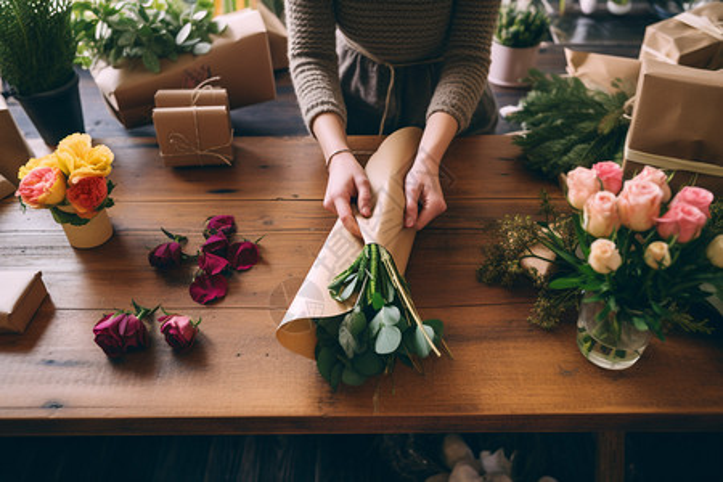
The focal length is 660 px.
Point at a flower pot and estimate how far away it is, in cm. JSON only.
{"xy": [55, 111], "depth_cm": 138.0}
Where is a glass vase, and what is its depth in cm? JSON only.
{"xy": [608, 338], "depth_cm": 91.7}
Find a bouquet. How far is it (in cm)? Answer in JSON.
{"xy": [69, 180], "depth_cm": 103.6}
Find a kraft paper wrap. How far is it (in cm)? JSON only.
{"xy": [352, 246], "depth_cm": 102.8}
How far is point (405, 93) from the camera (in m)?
1.40
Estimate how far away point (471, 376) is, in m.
0.95
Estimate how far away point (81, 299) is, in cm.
104.4
